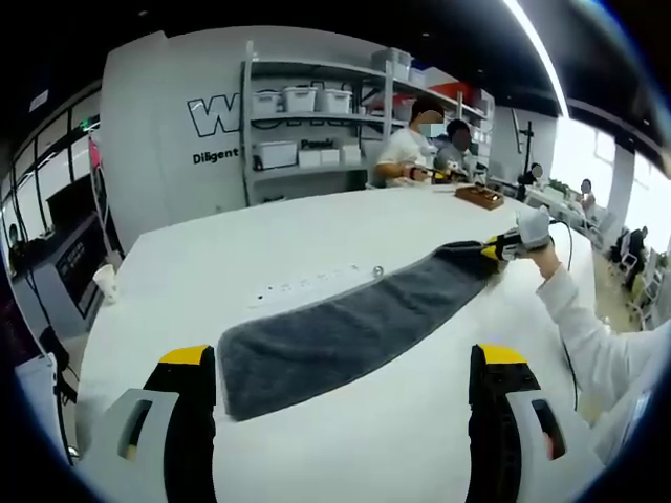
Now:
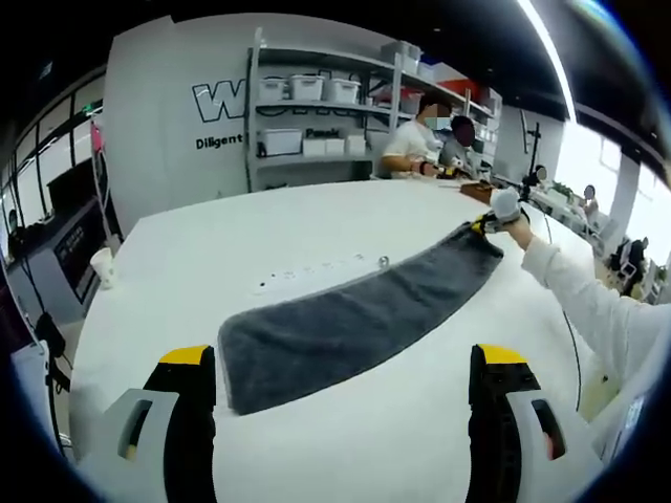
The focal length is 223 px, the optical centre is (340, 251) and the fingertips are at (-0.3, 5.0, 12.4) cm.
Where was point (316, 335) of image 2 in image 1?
[310, 345]
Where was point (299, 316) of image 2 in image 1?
[293, 328]
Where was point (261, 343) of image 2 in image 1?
[258, 354]
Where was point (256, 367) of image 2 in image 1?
[252, 376]
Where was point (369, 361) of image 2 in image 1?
[361, 369]
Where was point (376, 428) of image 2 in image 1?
[370, 432]
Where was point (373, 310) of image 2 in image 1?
[366, 320]
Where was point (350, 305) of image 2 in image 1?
[343, 316]
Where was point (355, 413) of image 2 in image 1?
[349, 418]
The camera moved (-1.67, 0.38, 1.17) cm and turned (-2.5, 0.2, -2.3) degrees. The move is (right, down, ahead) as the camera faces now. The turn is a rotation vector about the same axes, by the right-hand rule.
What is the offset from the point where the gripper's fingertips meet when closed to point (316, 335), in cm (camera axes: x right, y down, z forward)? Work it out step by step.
Match in image 1: (310, 345)
Lens distortion: too large to triangulate
Depth ≈ 30.7 cm
Right of the camera ≈ -3.5 cm
Down from the camera ≈ 12.3 cm
From the fingertips = (right, down, depth) - fingertips = (-3.5, 12.3, 30.7) - (-0.3, 5.0, 12.4) = (-3.2, 7.3, 18.3) cm
If I closed now, would that point be between the fingertips? no
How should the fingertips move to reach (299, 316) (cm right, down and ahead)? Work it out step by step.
Match in image 1: (293, 328)
Lens distortion: small
Corrected for the turn = (293, 328) rotated by (2.5, -0.2, 2.3) degrees = (290, 315)
Disparity in x = 290 - 299 = -9 px, too small to triangulate
Depth ≈ 33.5 cm
Right of the camera ≈ -6.4 cm
Down from the camera ≈ 10.3 cm
From the fingertips = (right, down, depth) - fingertips = (-6.4, 10.3, 33.5) - (-0.3, 5.0, 12.4) = (-6.1, 5.3, 21.1) cm
If I closed now, would that point be between the fingertips? no
